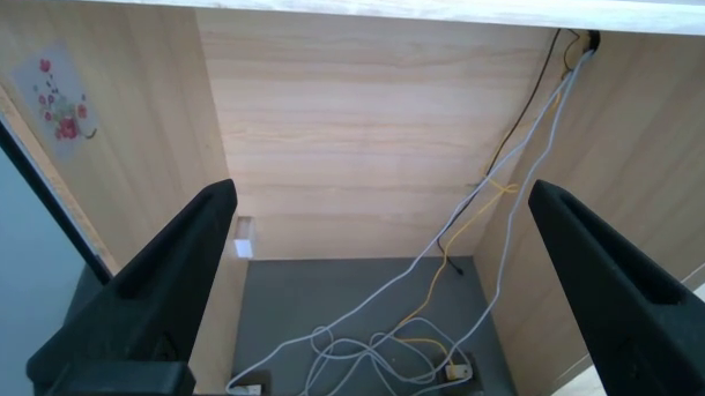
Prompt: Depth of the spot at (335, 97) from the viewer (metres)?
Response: ~0.801 metres

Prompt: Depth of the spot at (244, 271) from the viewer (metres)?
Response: ~1.099 metres

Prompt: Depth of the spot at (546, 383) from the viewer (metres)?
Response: ~0.864 metres

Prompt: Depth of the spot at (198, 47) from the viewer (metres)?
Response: ~0.680 metres

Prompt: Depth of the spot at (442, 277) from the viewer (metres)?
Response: ~1.155 metres

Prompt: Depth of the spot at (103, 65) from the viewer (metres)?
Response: ~0.380 metres

